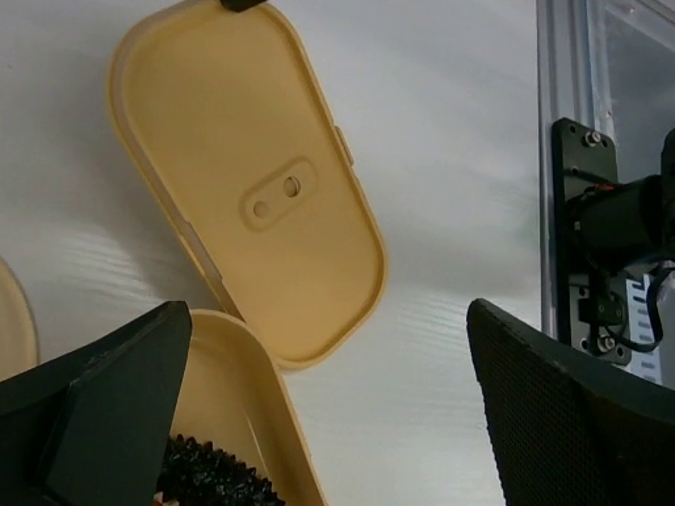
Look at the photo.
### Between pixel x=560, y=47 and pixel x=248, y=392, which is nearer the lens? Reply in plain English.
In the comparison between pixel x=248, y=392 and pixel x=560, y=47, the closer to the camera is pixel x=248, y=392.

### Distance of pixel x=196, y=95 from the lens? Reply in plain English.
Pixel x=196, y=95 lies at roughly 9 inches from the camera.

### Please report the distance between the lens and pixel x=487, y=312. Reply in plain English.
The z-distance from the camera to pixel x=487, y=312 is 5 inches.

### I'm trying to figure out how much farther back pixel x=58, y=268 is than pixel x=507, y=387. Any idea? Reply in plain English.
The offset in depth of pixel x=58, y=268 relative to pixel x=507, y=387 is 4 inches.

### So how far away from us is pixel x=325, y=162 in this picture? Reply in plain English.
Seen from the camera, pixel x=325, y=162 lies at a depth of 10 inches.

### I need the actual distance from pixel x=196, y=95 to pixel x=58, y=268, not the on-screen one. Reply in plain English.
The 3D distance between pixel x=196, y=95 and pixel x=58, y=268 comes to 4 inches.

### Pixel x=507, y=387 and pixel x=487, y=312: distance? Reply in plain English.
The vector from pixel x=507, y=387 to pixel x=487, y=312 has a length of 1 inch.

